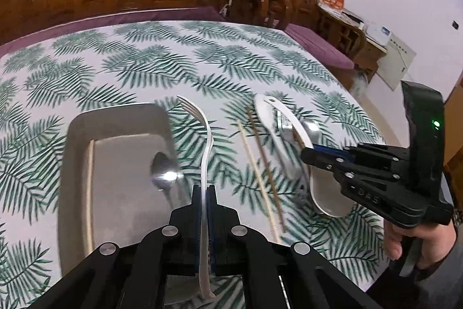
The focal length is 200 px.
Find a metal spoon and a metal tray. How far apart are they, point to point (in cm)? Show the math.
Metal spoon: at (163, 172), depth ≈ 21.6 cm
Metal tray: at (127, 207), depth ≈ 20.3 cm
Gap across the image ≈ 5.7 cm
Depth gap = 21.6 - 20.3 = 1.3 cm
Distance = √(gap across the image² + depth gap²) = √(5.7² + 1.3²) = 5.8 cm
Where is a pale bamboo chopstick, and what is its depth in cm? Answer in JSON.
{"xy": [89, 236], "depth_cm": 17.1}
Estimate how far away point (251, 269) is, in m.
0.06
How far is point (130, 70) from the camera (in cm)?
36.5
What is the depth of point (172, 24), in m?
0.56
